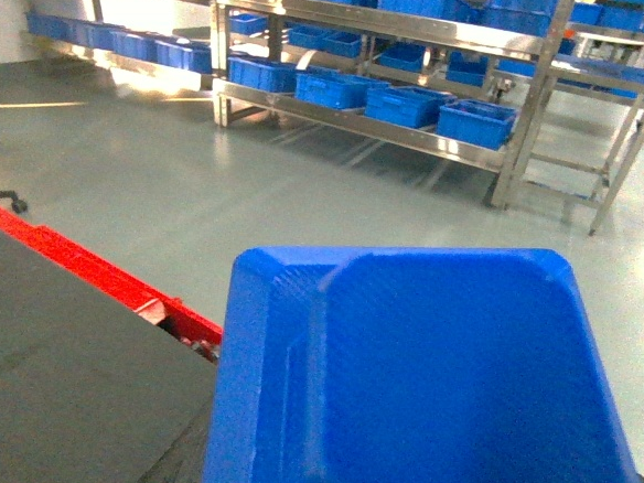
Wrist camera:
Prompt: Under 64 centimetres from the camera, the spot at (60, 350)? Write 1 for yes and 0 for no.
Response: 1

Prompt: How far does the spot at (116, 449) lie from the point of view of this shot? Reply in plain English.
Response: The spot at (116, 449) sits 33.7 centimetres from the camera.

Prompt: 500 centimetres — is the spot at (551, 242) closer than that to the camera? Write 1 for yes and 0 for no.
Response: 1

Prompt: Need depth of the spot at (93, 388) from the camera. Reply in plain English.
Response: The distance between the camera and the spot at (93, 388) comes out to 38.0 centimetres.

Prompt: What is the true 3D distance from the spot at (60, 350) to the spot at (172, 404)? Reply in plain English.
Response: Measured in 3D, the distance from the spot at (60, 350) to the spot at (172, 404) is 12.4 centimetres.

Prompt: Estimate the camera's range to the spot at (137, 394). Reply in plain English.
Response: The distance between the lens and the spot at (137, 394) is 37.9 centimetres.

Prompt: Is the spot at (25, 368) out past 20 centimetres from the camera? Write 1 for yes and 0 for no.
Response: 1

Prompt: The spot at (551, 242) to the spot at (93, 388), how far? Reply in plain English.
Response: The estimated distance from the spot at (93, 388) to the spot at (551, 242) is 240.8 centimetres.

